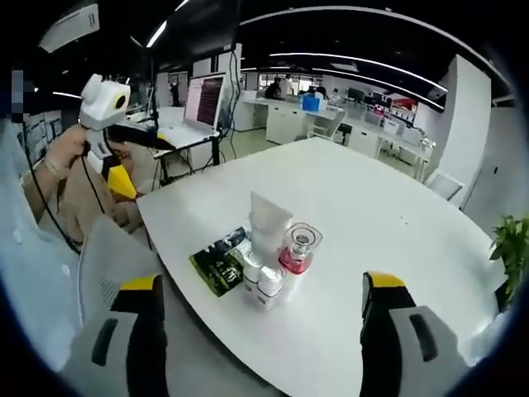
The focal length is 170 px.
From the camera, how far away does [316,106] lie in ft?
8.413

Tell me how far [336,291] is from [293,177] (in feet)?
1.438

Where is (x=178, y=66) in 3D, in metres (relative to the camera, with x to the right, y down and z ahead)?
(-0.362, -0.566, 0.525)

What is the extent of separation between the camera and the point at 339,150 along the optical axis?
953 mm

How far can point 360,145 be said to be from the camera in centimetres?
201.5

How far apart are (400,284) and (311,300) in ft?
0.790

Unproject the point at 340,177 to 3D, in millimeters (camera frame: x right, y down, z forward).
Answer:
(320, -84, 663)

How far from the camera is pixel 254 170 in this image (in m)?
0.653

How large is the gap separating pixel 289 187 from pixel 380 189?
410 millimetres

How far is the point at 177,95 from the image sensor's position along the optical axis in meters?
3.923

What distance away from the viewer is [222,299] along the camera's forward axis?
0.857 ft

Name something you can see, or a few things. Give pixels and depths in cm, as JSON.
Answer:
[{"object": "white tube", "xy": [266, 228], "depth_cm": 21.0}, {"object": "bottle", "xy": [298, 252], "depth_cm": 19.0}]

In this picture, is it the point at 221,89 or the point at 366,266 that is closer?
the point at 366,266

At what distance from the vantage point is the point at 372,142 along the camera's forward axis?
189.7 cm

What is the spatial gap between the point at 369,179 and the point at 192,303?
0.798 metres

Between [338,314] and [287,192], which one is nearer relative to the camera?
[338,314]

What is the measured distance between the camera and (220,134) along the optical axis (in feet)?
2.075

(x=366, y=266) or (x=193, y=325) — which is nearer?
(x=193, y=325)
